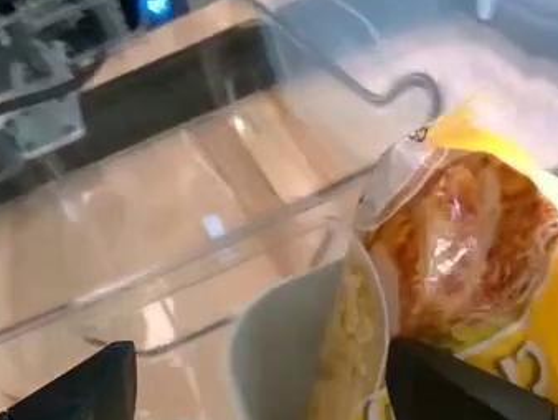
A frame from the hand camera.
Is the yellow snack bag near (491, 298) positioned less than 30 mm from the arm's fingertips?
a: Yes
b: No
=> b: No
